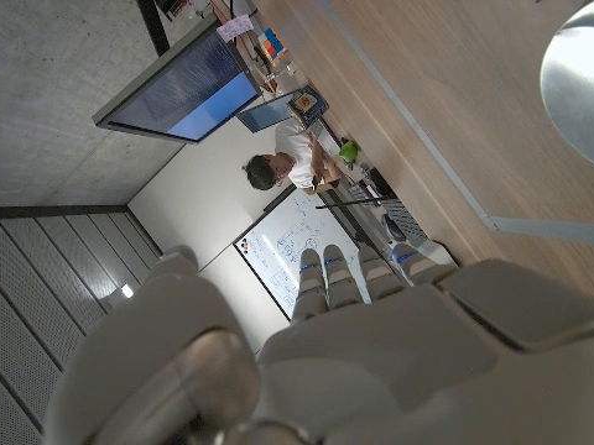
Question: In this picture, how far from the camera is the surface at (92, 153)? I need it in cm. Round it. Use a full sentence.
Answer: Looking through the camera, the surface at (92, 153) is about 171 centimetres away.

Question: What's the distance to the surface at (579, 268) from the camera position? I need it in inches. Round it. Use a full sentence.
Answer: Seen from the camera, the surface at (579, 268) lies at a depth of 9 inches.

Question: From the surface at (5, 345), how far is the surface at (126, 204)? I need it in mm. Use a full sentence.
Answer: The 3D distance between the surface at (5, 345) and the surface at (126, 204) comes to 1572 millimetres.

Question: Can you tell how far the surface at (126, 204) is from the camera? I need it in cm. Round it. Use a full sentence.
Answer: The surface at (126, 204) sits 252 centimetres from the camera.

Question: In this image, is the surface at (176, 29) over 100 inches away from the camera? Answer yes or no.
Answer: No.

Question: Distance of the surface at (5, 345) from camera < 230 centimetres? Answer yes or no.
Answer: Yes.

